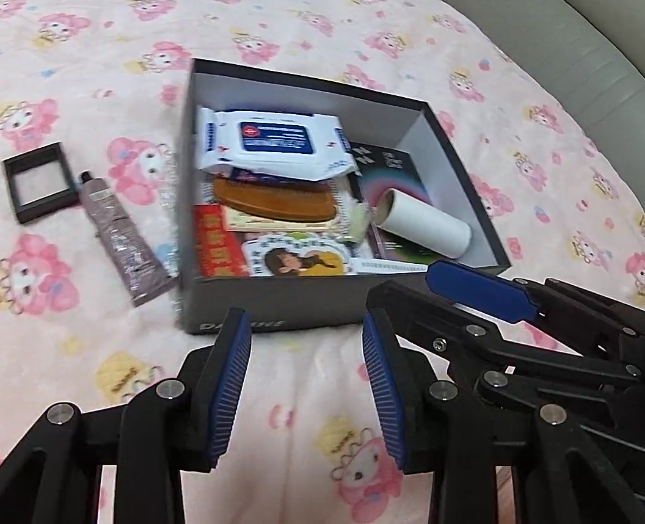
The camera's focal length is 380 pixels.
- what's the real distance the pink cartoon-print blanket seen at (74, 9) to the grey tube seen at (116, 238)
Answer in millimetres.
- Just about 452 mm.
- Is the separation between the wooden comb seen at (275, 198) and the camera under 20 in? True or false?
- true
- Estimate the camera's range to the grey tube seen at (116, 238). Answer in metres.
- Maybe 0.294 m.
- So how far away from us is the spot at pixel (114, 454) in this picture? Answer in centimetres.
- Its depth is about 6.5 cm.
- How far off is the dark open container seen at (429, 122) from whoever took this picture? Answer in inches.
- About 17.5 in from the camera.
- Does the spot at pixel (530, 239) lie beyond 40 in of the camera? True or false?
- false
